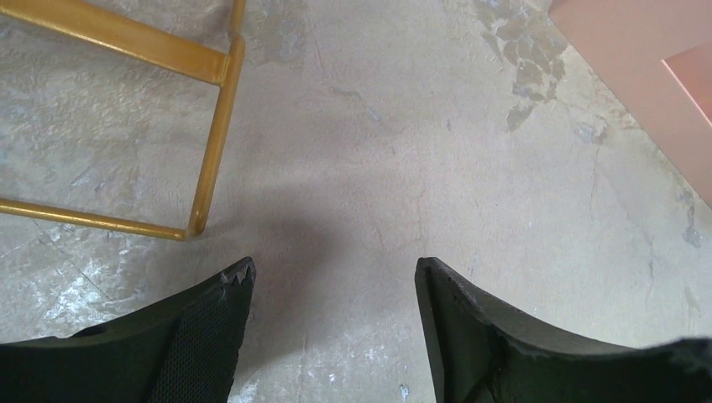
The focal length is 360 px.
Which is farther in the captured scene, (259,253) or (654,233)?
(654,233)

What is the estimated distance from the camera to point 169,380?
0.269ft

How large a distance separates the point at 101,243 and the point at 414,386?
0.162 m

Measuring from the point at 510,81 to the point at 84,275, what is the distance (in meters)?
0.268

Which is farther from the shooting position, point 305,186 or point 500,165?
point 500,165

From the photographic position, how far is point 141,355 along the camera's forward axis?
0.236 ft

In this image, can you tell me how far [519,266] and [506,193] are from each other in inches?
1.92

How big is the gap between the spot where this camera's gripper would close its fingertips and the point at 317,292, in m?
0.035

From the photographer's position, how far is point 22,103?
0.439ft

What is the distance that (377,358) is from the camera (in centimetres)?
18.5

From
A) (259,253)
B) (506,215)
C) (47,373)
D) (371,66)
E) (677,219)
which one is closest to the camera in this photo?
(47,373)

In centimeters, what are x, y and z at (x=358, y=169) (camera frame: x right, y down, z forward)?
(-0.2, -1.9, 19.3)

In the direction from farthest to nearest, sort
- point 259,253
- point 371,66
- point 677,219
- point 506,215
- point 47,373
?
point 677,219, point 506,215, point 371,66, point 259,253, point 47,373

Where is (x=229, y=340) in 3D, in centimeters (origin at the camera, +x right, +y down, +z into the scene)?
(-4.4, 4.5, 12.0)

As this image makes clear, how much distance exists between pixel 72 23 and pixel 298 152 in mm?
95

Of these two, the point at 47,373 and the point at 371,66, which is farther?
the point at 371,66

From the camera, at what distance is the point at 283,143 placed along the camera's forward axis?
17.7 centimetres

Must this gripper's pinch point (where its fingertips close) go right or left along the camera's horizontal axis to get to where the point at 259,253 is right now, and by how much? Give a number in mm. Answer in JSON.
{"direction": "left", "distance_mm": 39}

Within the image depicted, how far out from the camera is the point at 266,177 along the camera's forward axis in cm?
17.1

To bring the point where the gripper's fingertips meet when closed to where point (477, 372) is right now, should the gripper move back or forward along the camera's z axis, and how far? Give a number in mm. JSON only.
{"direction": "back", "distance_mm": 57}

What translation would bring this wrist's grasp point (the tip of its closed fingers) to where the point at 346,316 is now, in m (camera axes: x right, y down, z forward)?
(0.000, 0.030, 0.032)

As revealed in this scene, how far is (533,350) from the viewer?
0.062 m

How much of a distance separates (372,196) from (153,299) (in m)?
0.112

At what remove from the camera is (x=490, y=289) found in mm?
223

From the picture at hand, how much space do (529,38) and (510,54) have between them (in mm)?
29

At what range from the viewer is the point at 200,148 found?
159 millimetres

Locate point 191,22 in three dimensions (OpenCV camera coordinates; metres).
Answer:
(-0.078, -0.084, 0.164)
